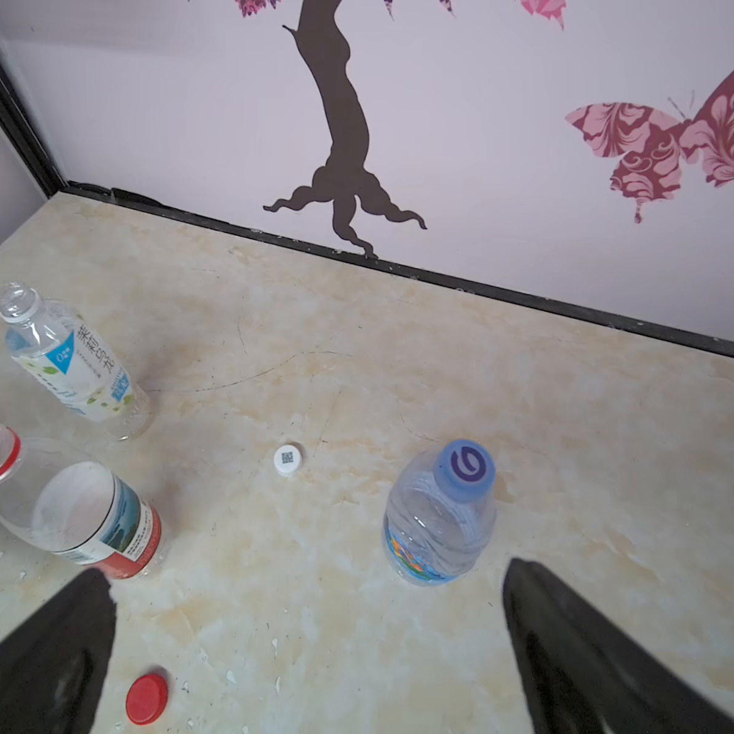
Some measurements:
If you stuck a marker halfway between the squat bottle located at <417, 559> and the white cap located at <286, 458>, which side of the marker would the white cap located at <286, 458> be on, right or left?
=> left
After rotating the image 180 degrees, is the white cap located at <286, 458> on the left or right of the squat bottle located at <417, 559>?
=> right
